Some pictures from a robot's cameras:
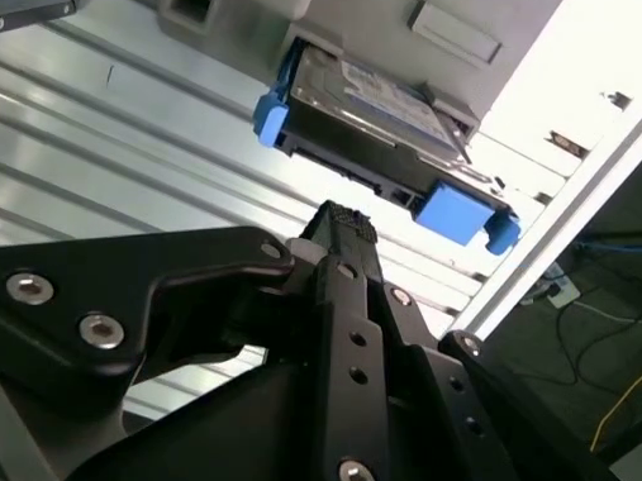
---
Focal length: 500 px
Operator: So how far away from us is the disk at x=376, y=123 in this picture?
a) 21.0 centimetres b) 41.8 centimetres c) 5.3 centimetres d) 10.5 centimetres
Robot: a
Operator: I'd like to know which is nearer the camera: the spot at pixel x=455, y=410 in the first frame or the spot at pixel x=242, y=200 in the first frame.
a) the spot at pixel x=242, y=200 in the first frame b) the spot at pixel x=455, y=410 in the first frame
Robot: b
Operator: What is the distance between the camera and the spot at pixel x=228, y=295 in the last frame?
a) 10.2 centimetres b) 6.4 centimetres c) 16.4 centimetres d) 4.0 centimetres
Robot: a
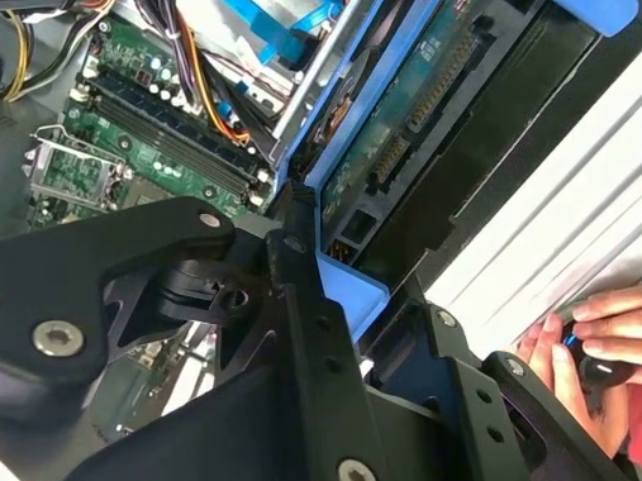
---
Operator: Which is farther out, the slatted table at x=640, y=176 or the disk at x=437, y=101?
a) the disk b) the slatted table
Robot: b
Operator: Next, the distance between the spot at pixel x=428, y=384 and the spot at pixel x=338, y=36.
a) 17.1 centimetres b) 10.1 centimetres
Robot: a
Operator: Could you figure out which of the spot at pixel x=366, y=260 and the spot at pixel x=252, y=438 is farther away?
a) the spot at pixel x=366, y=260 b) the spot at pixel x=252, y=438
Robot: a
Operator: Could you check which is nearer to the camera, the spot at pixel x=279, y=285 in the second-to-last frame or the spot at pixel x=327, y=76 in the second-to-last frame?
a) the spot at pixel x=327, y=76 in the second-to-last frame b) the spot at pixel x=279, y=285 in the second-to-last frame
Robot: b
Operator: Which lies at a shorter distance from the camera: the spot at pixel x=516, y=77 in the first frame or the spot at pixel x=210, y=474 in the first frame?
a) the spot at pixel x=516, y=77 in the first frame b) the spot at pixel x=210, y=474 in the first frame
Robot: b
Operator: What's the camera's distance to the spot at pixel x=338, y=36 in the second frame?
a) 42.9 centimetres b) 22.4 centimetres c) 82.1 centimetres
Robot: b
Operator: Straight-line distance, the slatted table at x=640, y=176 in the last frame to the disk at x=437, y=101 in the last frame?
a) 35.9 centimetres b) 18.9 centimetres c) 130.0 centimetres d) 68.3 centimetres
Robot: a
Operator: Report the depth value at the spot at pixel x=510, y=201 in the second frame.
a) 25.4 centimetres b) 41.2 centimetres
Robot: b
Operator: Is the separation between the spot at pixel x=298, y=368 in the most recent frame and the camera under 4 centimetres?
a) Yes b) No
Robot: b
